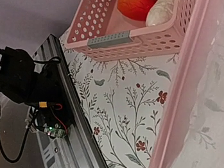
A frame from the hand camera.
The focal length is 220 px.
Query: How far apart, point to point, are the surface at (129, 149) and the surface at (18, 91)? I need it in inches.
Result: 8.8 in.
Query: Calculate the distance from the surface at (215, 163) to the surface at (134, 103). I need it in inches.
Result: 6.1 in.
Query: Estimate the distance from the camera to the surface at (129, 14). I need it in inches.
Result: 15.0 in.
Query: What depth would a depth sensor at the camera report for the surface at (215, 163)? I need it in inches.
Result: 9.0 in.
